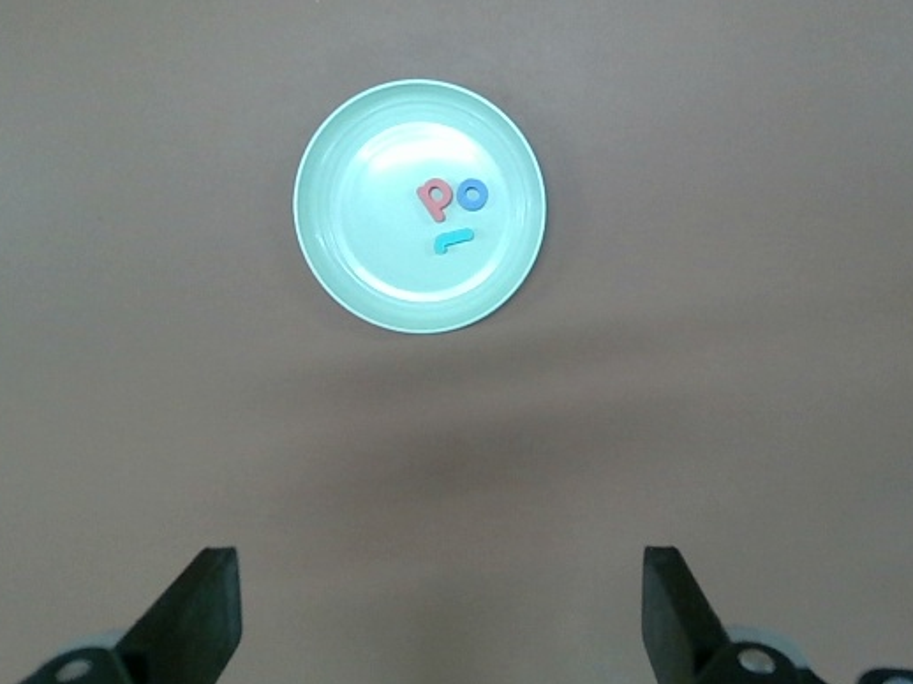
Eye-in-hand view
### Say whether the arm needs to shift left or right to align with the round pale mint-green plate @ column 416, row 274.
The answer is left.

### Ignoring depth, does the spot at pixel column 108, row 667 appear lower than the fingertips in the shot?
Yes.

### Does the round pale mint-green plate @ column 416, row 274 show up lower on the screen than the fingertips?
No.

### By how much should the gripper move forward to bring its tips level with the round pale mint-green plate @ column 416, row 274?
Around 402 millimeters to go.

